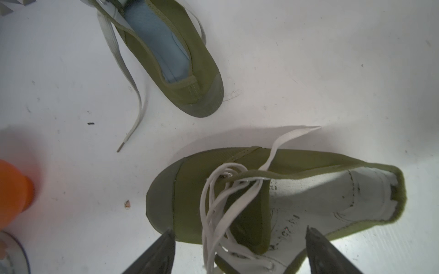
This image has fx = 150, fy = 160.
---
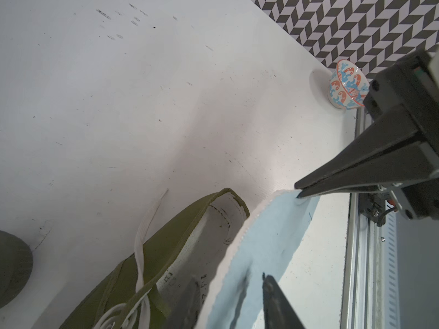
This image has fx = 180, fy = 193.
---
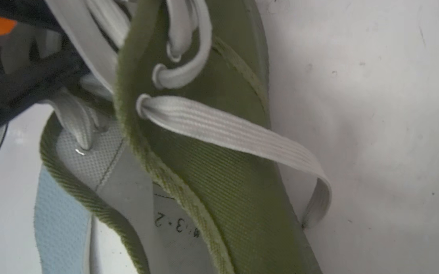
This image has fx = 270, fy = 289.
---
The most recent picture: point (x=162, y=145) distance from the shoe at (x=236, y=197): 2.8 centimeters
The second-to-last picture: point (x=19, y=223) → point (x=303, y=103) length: 47.4 centimeters
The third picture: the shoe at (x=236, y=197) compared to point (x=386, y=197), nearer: the shoe at (x=236, y=197)
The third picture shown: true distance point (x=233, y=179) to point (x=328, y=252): 7.3 centimeters
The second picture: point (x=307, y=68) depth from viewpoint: 45.3 centimeters
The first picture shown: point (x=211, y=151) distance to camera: 18.3 centimeters
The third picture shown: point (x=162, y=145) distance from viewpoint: 8.6 centimeters
